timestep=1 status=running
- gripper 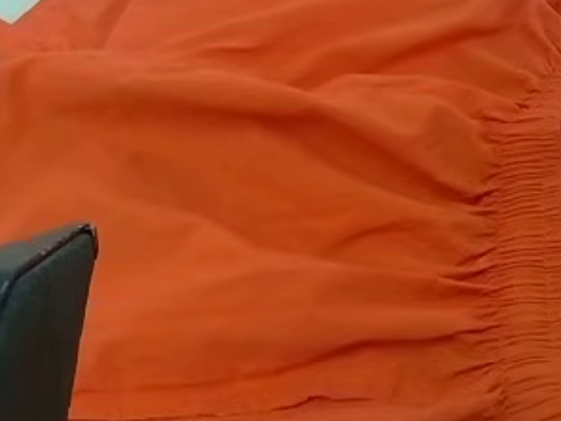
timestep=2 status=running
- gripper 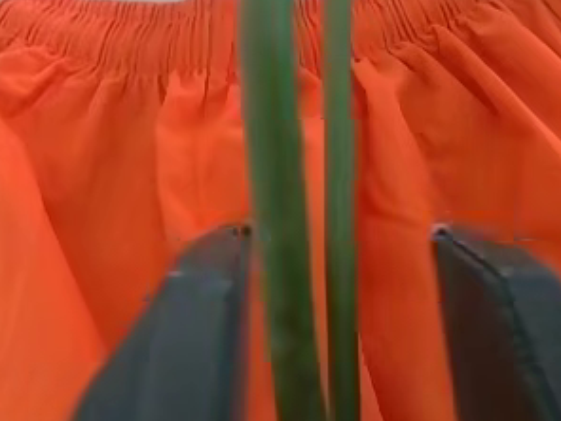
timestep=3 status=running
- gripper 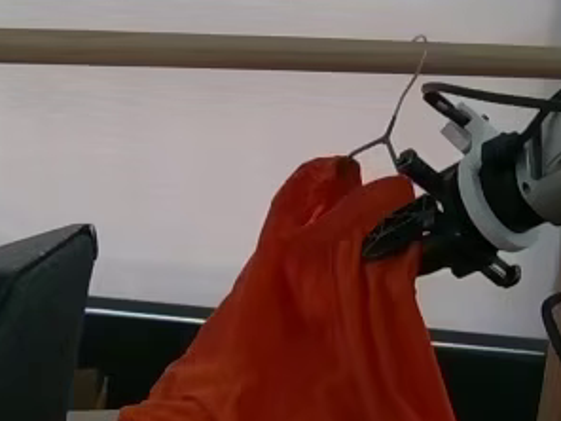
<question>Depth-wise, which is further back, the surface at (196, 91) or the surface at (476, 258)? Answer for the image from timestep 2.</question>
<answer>the surface at (196, 91)</answer>
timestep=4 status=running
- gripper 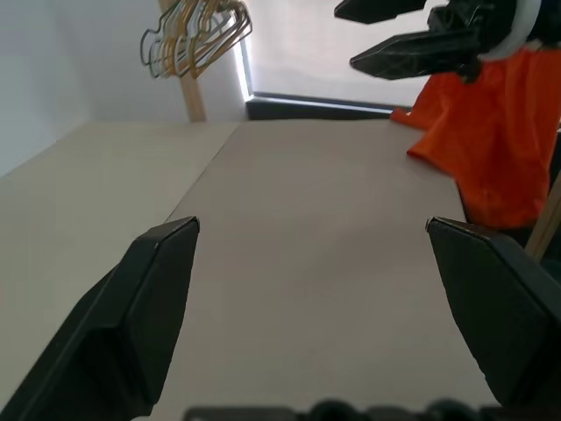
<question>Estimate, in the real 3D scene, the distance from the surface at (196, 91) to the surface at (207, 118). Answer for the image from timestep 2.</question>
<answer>0.4 in</answer>
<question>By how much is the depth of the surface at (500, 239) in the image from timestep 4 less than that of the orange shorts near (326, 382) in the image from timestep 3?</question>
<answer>19.3 in</answer>
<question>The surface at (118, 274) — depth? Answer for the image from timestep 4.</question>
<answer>2.7 in</answer>
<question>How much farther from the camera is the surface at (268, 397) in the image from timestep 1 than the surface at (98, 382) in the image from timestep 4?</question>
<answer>8.8 in</answer>
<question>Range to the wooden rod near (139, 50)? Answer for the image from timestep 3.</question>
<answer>24.7 in</answer>
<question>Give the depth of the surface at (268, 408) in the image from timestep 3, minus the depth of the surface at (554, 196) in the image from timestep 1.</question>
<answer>11.3 in</answer>
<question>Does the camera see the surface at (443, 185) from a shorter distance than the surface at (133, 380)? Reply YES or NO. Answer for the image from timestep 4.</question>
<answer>NO</answer>
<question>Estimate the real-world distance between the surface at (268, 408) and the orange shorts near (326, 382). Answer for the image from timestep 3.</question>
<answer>2.3 in</answer>
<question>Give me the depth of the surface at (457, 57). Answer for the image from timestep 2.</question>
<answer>9.2 in</answer>
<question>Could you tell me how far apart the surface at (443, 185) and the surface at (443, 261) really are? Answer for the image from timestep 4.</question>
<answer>17.7 in</answer>
